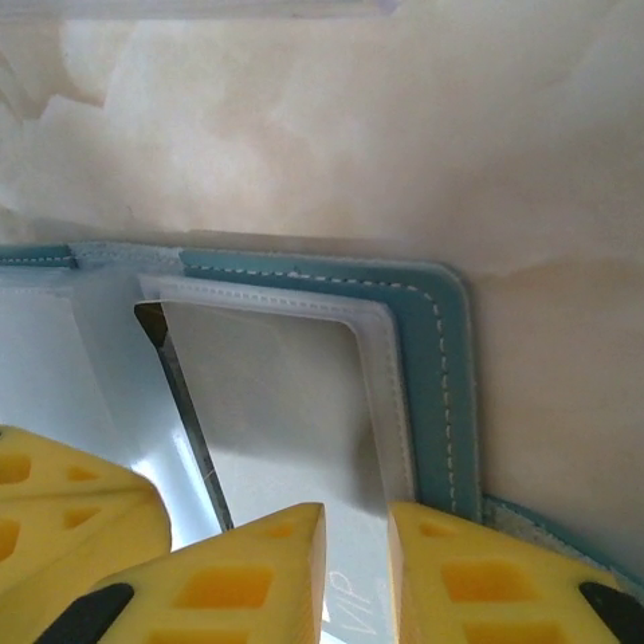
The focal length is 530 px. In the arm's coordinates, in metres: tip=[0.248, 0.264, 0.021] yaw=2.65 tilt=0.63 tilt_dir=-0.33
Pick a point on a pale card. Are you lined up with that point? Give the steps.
Pale card: pixel (352, 593)
Where the gripper would land if lowered vertically: (371, 511)
Error right in the picture ≈ -0.005 m
Error up in the picture ≈ -0.029 m
Picture right, in the arm's axes = (cos(yaw), sin(yaw)) = (cos(2.65), sin(2.65)) = (-0.882, 0.472)
Picture up, in the arm's axes = (-sin(yaw), cos(yaw)) = (-0.472, -0.882)
Move = error right · picture right + error up · picture up = -0.005 · (-0.882, 0.472) + (-0.029) · (-0.472, -0.882) = (0.018, 0.023) m
Target = tip + move = (0.248, 0.264) + (0.018, 0.023) = (0.266, 0.287) m
Distance to move = √(0.018² + 0.023²) = 0.029 m
Lined up (within 0.02 m)? 0.029 ≥ 0.02, so no
